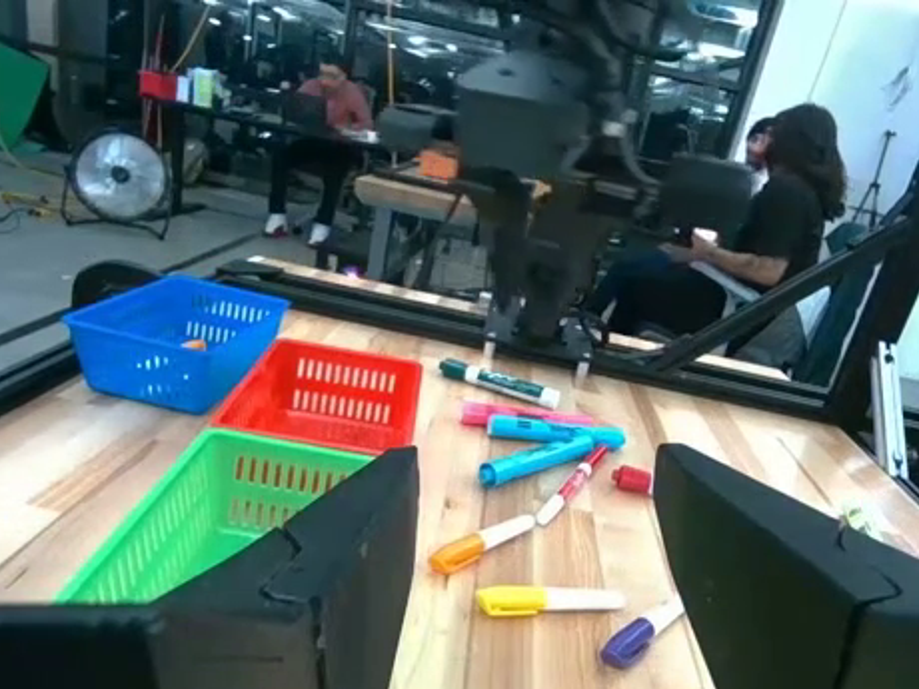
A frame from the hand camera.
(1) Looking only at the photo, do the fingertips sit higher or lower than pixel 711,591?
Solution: higher
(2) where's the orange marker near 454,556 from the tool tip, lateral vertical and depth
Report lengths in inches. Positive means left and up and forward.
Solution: [1.1, -6.9, 8.6]
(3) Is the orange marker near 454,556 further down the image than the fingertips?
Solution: yes
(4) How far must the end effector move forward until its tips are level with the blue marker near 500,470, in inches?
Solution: 12.5
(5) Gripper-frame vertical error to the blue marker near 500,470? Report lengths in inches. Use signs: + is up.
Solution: -6.9
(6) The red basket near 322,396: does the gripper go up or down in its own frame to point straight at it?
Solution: down
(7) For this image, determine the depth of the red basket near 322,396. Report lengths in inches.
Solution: 20.0
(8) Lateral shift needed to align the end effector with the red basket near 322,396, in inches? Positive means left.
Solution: 5.4
